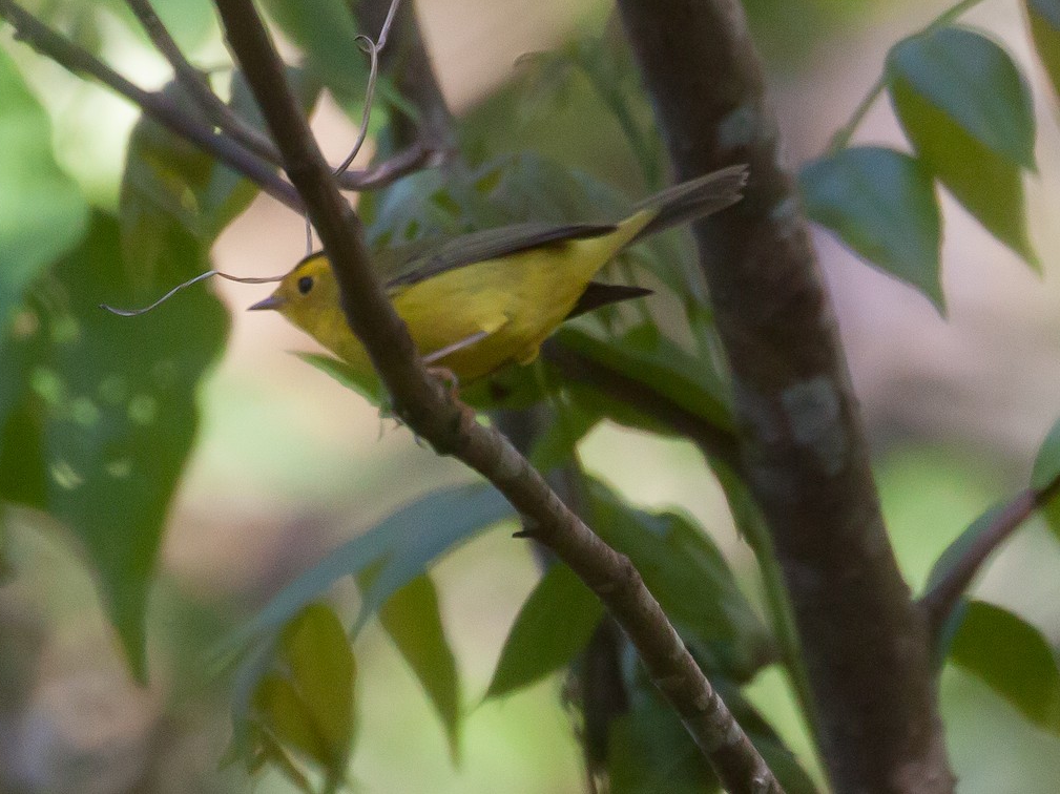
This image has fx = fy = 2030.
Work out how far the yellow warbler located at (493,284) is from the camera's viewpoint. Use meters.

It's roughly 0.508 m from the lens.

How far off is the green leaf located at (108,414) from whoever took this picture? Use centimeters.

It's roughly 51.9 cm from the lens.

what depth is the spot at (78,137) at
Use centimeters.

56.6 cm.

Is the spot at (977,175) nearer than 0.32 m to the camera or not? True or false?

false

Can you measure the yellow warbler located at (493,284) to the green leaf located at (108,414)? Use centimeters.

I get 10.4 cm.

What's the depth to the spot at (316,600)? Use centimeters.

Around 52.5 cm.

